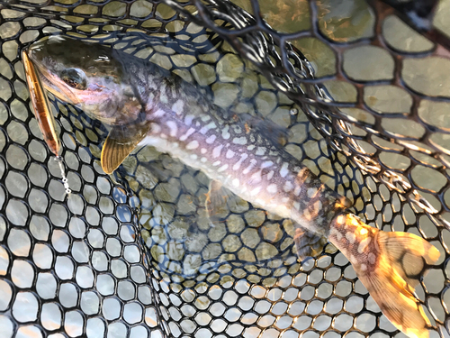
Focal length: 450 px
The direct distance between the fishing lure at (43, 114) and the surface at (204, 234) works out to 16 cm.
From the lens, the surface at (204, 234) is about 36 cm away.
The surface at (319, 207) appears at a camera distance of 30 cm.
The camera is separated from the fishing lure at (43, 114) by 25 cm.
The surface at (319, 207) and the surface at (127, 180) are 14 cm apart.
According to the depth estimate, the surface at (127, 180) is 34 cm from the camera.
